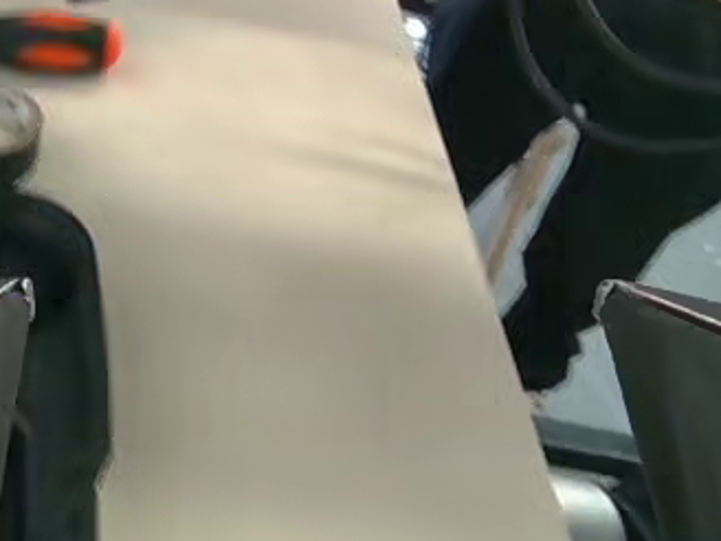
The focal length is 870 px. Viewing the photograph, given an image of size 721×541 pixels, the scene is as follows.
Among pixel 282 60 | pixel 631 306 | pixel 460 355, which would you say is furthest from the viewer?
pixel 282 60

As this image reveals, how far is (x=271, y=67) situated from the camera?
0.409 meters

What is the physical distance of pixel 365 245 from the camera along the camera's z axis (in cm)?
34.8

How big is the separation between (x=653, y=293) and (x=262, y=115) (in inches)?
11.85

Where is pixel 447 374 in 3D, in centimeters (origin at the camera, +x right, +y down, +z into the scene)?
(3.0, 3.7, 31.3)

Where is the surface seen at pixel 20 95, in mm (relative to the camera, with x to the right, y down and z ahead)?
(-131, -68, 321)

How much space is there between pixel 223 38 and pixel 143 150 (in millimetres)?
100

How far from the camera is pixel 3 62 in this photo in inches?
13.19

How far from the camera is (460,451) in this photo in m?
0.291

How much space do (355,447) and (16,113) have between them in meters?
0.175

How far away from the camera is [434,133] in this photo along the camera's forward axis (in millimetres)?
423

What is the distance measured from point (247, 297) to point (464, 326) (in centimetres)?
8.5

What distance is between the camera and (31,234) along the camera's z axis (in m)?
0.268

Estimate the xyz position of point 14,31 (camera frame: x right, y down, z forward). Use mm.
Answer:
(-140, -97, 336)

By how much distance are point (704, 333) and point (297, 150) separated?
0.979ft

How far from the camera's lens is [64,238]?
0.886 feet

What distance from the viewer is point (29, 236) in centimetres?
26.7

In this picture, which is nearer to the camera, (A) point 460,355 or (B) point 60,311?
(B) point 60,311

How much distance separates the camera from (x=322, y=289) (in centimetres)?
32.1

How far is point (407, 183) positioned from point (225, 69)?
0.099 meters

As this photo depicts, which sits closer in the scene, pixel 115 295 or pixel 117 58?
pixel 115 295

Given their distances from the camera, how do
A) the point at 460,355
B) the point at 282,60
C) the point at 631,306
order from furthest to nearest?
1. the point at 282,60
2. the point at 460,355
3. the point at 631,306

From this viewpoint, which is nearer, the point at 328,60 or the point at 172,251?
the point at 172,251
